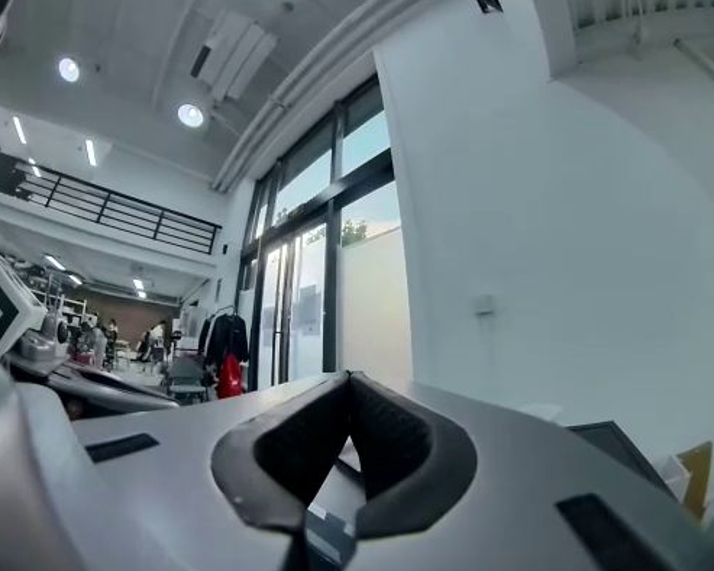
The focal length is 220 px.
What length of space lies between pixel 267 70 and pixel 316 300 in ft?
13.908

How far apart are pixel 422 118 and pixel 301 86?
2.797 m

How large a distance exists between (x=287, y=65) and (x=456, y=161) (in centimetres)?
396.0

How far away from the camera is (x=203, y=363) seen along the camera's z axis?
257.7cm

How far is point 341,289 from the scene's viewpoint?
6.612 ft

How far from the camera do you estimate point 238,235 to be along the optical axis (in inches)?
157.76

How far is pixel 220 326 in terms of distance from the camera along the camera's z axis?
2632mm

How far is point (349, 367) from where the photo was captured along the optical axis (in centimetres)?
177.3

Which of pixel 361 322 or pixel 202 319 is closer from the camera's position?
pixel 361 322

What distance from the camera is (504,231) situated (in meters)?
0.880

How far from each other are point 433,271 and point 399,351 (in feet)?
2.214

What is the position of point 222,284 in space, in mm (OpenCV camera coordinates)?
(-2472, 23, 3640)

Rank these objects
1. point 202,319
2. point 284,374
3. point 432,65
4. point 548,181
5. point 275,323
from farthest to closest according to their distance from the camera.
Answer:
1. point 202,319
2. point 275,323
3. point 284,374
4. point 432,65
5. point 548,181

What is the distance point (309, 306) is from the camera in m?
2.251

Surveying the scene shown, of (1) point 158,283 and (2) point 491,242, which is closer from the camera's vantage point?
(2) point 491,242

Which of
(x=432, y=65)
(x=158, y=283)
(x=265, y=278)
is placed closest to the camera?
(x=432, y=65)

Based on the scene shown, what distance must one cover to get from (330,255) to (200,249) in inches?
159.56

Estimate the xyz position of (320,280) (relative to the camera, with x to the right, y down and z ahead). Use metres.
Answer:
(-0.369, -0.050, 2.207)

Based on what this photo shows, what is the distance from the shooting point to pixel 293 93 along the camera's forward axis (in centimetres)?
275.7

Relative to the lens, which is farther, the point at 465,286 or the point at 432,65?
the point at 432,65

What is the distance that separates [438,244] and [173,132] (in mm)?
6490

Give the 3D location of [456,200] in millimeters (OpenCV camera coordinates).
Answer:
(534, -442, 1052)

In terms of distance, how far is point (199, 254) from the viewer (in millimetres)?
4082
